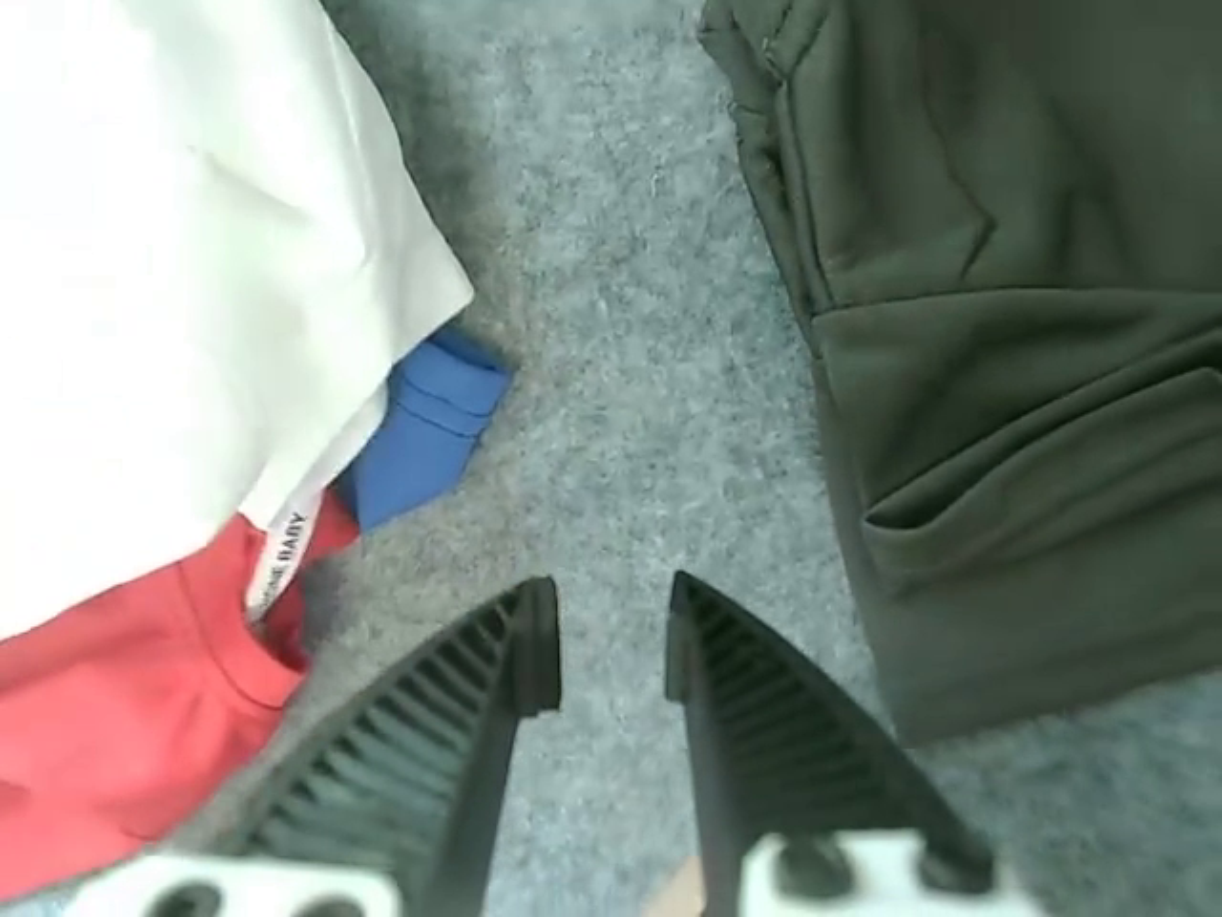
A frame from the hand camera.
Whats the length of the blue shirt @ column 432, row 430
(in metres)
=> 0.05 meters
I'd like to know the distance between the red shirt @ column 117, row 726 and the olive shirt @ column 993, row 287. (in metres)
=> 0.23 meters
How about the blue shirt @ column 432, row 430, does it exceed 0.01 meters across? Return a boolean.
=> true
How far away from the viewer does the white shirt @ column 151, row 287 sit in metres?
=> 0.15 meters
